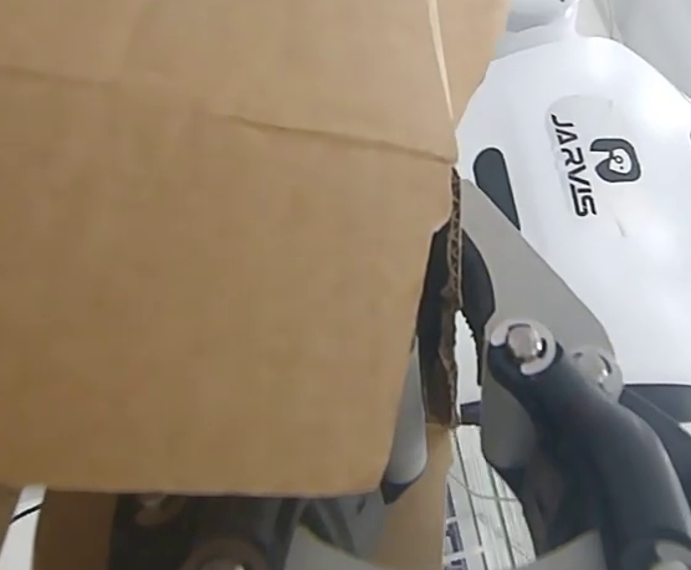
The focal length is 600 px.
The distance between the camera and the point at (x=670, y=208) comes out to 34 cm.
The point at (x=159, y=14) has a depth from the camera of 7 cm.
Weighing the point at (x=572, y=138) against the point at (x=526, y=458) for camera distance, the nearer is the point at (x=526, y=458).
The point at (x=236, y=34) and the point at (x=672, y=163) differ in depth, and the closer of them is the point at (x=236, y=34).
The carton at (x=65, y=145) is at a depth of 7 cm.
